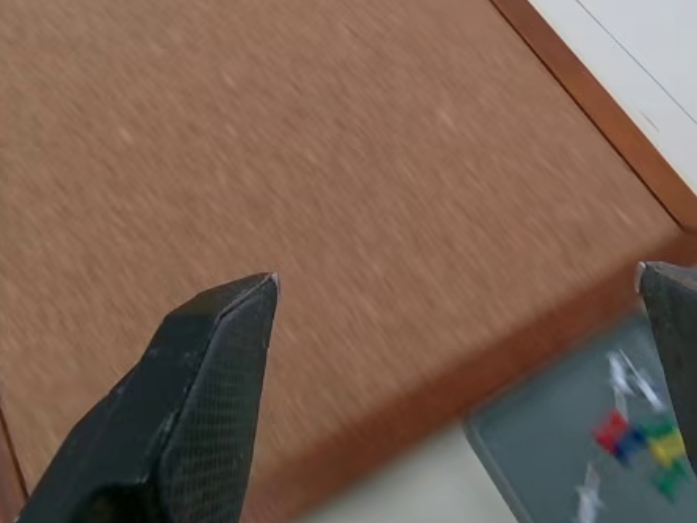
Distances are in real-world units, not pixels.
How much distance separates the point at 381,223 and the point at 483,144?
6.1cm

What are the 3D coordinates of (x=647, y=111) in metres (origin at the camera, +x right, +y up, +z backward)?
(0.154, 0.077, -0.301)

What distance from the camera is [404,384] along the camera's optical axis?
0.715 ft

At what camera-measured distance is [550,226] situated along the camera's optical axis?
250 millimetres

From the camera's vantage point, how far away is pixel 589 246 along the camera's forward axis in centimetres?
24.7

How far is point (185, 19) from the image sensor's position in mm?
281

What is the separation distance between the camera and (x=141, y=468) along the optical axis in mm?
61

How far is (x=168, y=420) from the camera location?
6.5 centimetres

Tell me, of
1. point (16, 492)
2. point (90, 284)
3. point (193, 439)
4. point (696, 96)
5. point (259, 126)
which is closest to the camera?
point (193, 439)

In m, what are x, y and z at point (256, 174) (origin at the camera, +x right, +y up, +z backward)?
(-0.037, 0.035, -0.250)

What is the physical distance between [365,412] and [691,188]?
19.4cm

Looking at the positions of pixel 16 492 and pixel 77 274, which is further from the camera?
pixel 77 274

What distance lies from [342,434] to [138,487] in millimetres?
155

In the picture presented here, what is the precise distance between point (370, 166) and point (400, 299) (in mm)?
60

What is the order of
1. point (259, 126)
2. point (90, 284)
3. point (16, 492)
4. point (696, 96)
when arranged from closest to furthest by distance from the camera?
point (16, 492)
point (90, 284)
point (259, 126)
point (696, 96)

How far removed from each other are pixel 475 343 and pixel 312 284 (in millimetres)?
64

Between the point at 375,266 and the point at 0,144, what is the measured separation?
153 mm

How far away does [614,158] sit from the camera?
26.7 centimetres

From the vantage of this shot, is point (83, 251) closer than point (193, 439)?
No

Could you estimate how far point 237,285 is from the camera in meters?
0.10

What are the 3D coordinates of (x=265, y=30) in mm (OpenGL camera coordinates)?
(-38, 106, -281)

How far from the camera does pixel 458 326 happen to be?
0.23m

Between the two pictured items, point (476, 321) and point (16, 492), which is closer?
point (16, 492)
